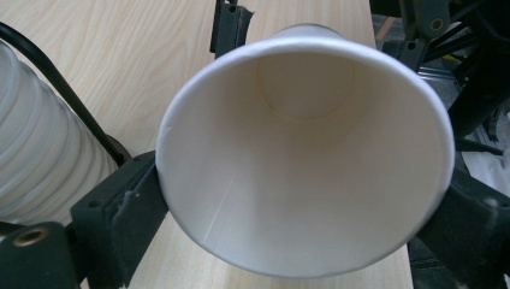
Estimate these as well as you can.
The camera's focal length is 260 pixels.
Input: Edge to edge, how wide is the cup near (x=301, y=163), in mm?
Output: 77 mm
